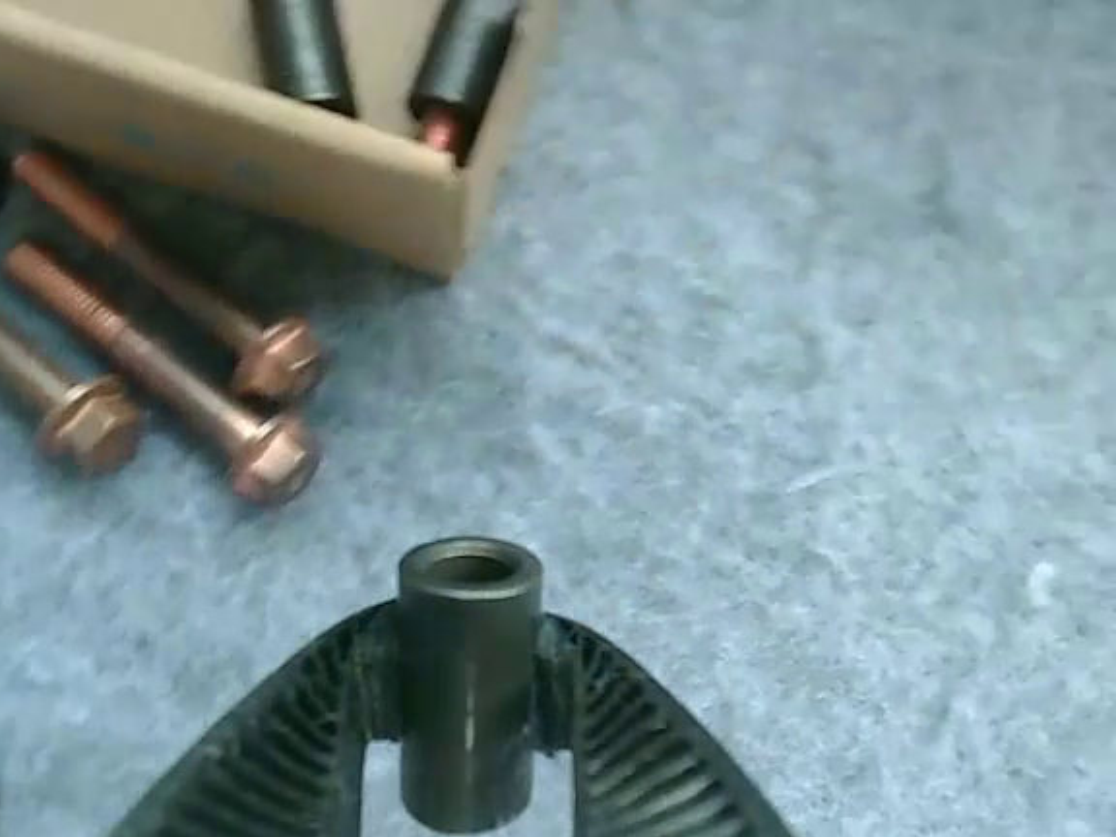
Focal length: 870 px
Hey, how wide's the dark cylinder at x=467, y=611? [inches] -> Probably around 0.6 in.
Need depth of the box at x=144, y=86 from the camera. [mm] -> Estimated at 135 mm.
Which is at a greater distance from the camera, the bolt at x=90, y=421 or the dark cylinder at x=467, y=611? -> The bolt is the farther one.
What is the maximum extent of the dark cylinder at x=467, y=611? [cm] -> I'd say 3.7 cm.
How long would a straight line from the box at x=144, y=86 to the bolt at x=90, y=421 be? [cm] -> Estimated: 6.3 cm.
